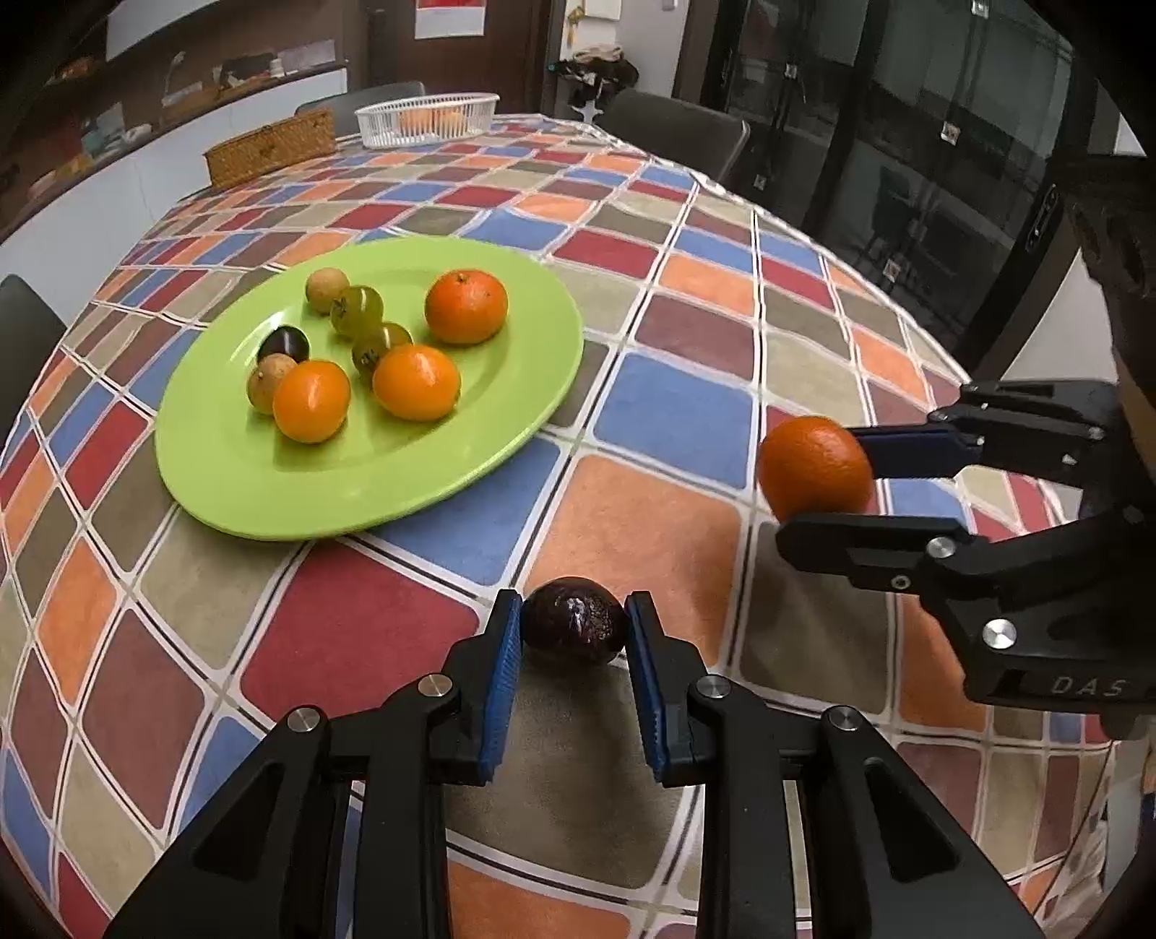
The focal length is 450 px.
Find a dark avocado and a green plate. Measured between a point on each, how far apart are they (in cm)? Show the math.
Dark avocado: at (571, 617), depth ≈ 10.8 cm
Green plate: at (230, 471), depth ≈ 14.0 cm
Difference across the image ≈ 14.2 cm
Depth difference = 14.0 - 10.8 = 3.2 cm
Distance = √(difference across the image² + depth difference²) = √(14.2² + 3.2²) = 14.6 cm
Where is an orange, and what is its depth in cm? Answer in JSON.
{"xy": [813, 464], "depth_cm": 11.2}
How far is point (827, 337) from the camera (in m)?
0.266
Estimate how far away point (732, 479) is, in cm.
17.8
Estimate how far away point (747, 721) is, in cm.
6.6
